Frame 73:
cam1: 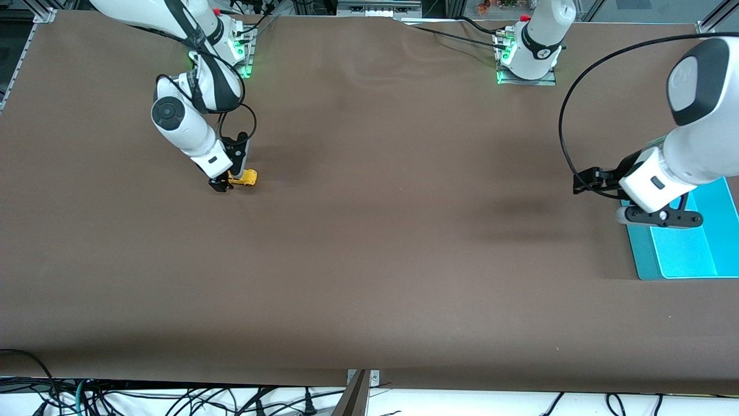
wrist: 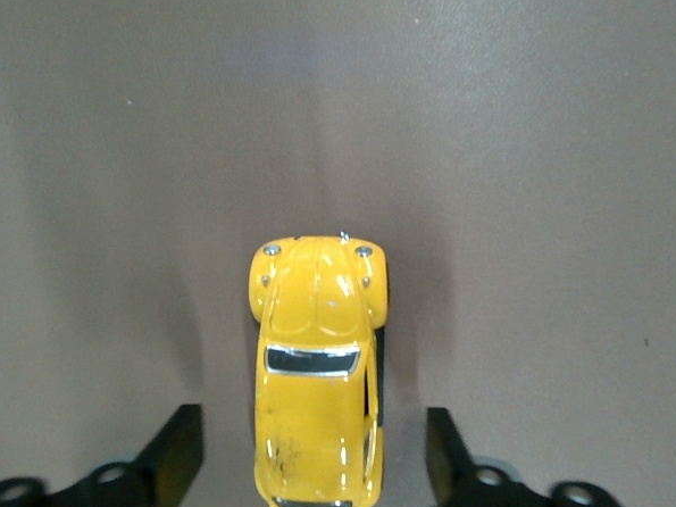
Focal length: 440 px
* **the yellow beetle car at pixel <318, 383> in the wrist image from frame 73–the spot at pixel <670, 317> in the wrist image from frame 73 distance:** 0.126 m.
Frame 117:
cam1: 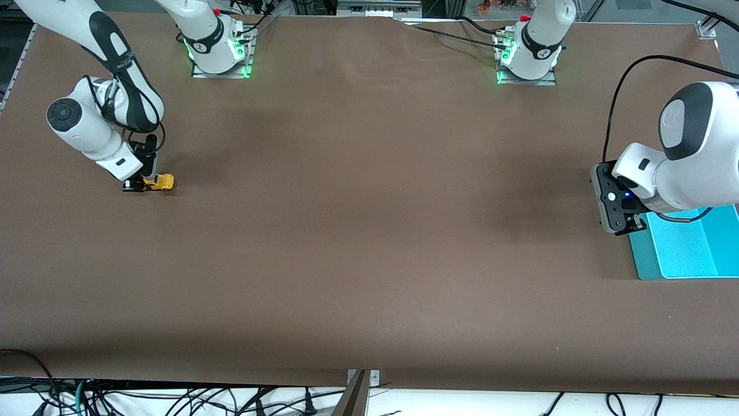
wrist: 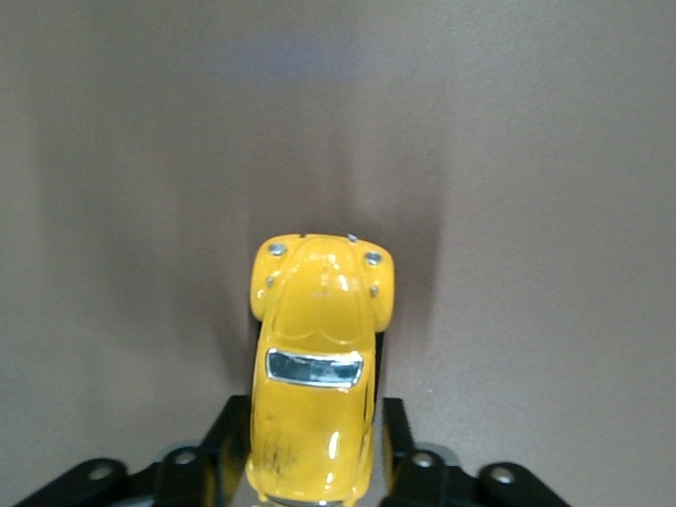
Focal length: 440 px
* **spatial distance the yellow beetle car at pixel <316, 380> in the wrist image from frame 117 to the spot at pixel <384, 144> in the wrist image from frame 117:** 0.078 m.
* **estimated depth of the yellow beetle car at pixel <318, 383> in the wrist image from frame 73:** 0.129 m.
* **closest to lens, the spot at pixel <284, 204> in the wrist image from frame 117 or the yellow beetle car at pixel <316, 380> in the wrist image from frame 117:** The yellow beetle car at pixel <316, 380> in the wrist image from frame 117.
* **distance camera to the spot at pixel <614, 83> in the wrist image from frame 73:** 0.144 m.
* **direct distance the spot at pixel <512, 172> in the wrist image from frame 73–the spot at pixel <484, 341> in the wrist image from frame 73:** 0.060 m.
